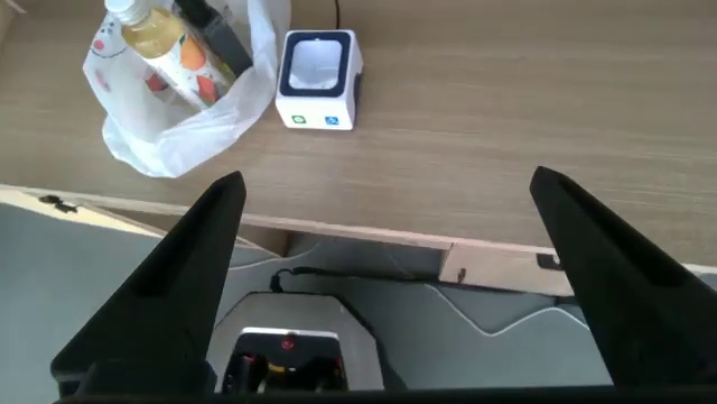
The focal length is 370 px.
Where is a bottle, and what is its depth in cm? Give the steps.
Position in the image: (155, 33)
Endpoints: (149, 63), (184, 26)
Apparent size = sqrt((184 - 149)**2 + (63 - 26)**2) = 51 px
Real size ~ 6.0 cm
Distance from the camera = focal length * real size / apparent size = 370 * 6.0 / 51 = 43.5 cm
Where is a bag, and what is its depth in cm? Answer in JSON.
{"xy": [163, 136], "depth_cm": 42.5}
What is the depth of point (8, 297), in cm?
128.0
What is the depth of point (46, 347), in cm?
119.8
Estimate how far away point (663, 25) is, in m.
0.451
